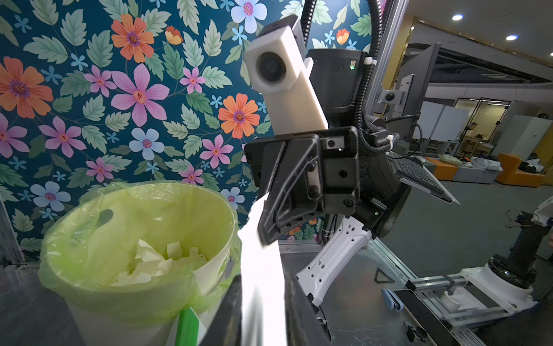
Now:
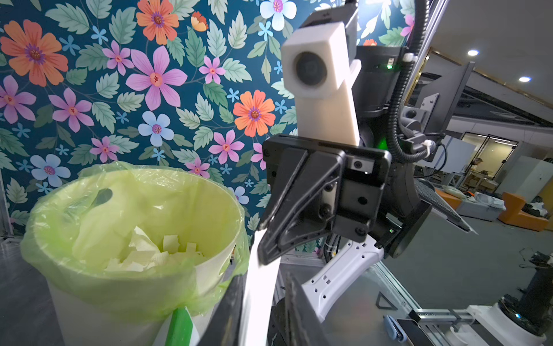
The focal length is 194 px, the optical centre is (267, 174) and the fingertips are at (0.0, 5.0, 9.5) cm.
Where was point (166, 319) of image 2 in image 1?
[175, 319]
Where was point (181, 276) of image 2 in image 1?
[182, 281]
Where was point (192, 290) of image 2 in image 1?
[195, 291]
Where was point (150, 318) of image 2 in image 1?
[161, 321]
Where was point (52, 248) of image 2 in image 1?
[66, 272]
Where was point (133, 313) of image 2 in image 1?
[144, 318]
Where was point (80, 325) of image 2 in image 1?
[101, 334]
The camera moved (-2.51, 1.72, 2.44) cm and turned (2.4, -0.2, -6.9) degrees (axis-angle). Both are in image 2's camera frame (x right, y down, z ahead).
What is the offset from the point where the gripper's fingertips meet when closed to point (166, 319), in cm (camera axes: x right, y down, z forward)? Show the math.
Match in image 1: (175, 319)
Lens distortion: small, but non-square pixels can throw off triangulation
Depth by eye ≈ 22.0 cm
Right of the camera ≈ -11.4 cm
Down from the camera ≈ 15.4 cm
From the fingertips = (right, down, depth) − fingertips = (-11.4, 15.4, 22.0) − (0.0, 5.0, 9.5) = (-11.4, 10.4, 12.5) cm
Would closing now pinch that exact spot? no
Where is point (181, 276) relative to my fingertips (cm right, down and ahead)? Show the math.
Match in image 1: (182, 281)
Lens distortion: small, but non-square pixels can throw off triangulation
Depth by eye ≈ 21.1 cm
Right of the camera ≈ -9.3 cm
Down from the camera ≈ 10.4 cm
From the fingertips = (right, down, depth) − fingertips = (-9.3, 10.4, 21.1) − (0.0, 5.0, 9.5) = (-9.3, 5.4, 11.6) cm
Would closing now pinch that exact spot? no
